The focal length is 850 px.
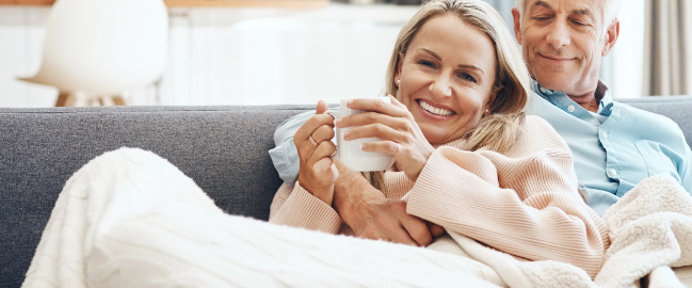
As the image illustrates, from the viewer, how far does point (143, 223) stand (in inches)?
31.6

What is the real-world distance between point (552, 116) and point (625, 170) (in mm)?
164

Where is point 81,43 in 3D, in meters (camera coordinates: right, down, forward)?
(-1.03, -0.40, 3.47)

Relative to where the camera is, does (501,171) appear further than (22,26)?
No

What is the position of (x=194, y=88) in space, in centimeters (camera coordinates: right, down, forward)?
(-76, -28, 440)

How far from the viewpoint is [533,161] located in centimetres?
116

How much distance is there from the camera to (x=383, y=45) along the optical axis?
4.70m

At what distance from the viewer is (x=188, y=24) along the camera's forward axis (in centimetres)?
431

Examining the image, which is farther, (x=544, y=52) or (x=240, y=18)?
(x=240, y=18)

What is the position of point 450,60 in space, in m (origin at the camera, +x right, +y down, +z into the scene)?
(0.16, -0.13, 1.30)

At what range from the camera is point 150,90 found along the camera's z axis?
4.35m

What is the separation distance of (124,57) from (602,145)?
2.46 metres

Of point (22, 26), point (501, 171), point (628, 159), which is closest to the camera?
point (501, 171)

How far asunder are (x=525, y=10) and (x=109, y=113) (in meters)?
0.77

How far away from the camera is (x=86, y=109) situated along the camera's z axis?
142 centimetres

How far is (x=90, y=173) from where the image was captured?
1026 millimetres

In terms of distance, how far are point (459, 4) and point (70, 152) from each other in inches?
25.4

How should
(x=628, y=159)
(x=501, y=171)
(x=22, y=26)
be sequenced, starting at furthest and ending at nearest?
(x=22, y=26) > (x=628, y=159) > (x=501, y=171)

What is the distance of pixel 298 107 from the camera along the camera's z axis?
1.55m

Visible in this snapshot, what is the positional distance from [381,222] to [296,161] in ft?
0.79

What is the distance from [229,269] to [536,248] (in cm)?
41

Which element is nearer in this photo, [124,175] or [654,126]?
[124,175]

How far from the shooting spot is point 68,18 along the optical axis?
3.47 m
